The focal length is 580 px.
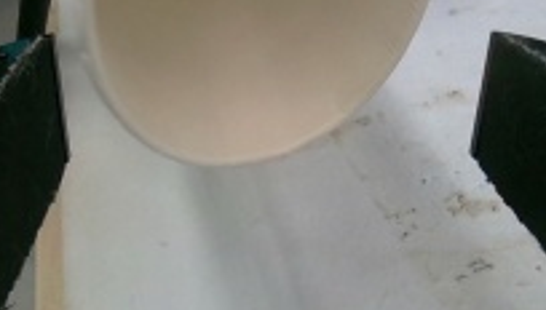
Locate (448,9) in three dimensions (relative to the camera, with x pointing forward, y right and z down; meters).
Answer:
(0.375, 0.111, -0.094)

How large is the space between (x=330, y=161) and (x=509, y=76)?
183 millimetres

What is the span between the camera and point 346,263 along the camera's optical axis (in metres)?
0.244

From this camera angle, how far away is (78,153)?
0.310 m

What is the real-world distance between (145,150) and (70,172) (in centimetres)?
4.1

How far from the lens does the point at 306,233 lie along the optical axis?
0.256 metres

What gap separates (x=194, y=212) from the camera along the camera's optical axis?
271 millimetres

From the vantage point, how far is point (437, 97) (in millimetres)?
314

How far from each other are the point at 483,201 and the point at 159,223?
14.3 cm

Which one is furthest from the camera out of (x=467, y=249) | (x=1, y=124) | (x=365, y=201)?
(x=365, y=201)

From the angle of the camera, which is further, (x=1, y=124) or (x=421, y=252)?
(x=421, y=252)

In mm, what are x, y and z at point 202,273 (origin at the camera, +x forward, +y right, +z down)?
(246, -30, 49)

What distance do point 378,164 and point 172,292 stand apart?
0.112 meters

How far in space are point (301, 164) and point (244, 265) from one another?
0.063m

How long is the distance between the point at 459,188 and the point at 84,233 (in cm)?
17.1

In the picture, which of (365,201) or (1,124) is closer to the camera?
(1,124)

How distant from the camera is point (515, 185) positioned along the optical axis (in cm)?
10.4

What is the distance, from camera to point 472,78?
1.056ft

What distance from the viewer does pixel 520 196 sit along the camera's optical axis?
0.103 m

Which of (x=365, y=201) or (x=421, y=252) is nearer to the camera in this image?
(x=421, y=252)

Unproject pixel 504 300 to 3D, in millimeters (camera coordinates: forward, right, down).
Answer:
(226, 84, 53)

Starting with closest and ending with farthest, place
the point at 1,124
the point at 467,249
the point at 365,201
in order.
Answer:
the point at 1,124 < the point at 467,249 < the point at 365,201

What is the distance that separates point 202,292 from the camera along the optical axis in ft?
0.787
